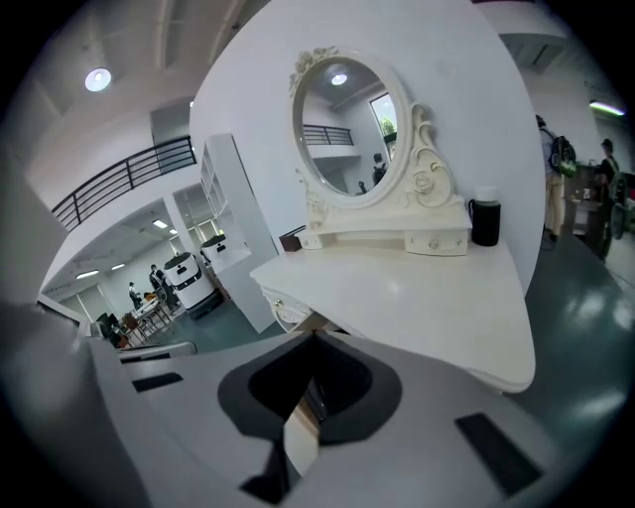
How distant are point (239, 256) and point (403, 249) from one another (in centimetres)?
141.4

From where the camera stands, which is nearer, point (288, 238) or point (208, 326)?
point (288, 238)

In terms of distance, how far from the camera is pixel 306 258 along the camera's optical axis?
675 mm

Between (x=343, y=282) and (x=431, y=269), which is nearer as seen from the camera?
(x=431, y=269)

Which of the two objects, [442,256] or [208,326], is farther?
[208,326]

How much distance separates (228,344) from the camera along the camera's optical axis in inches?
53.34

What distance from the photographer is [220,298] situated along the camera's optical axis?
2.318 m

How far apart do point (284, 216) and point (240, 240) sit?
104.7 centimetres

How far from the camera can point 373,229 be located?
1.501 ft

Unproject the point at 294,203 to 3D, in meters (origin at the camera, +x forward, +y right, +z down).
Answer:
(0.919, -0.143, -0.345)

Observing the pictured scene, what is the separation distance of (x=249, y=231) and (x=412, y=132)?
4.289 ft

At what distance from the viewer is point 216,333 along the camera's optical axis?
1.587 meters

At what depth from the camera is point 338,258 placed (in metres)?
0.551

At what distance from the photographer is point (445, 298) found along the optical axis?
0.737ft

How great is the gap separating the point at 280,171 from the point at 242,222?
612 millimetres

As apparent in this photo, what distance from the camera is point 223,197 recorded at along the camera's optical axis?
4.174 feet

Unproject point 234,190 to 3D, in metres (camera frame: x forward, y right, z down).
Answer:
(1.149, -0.713, -0.584)
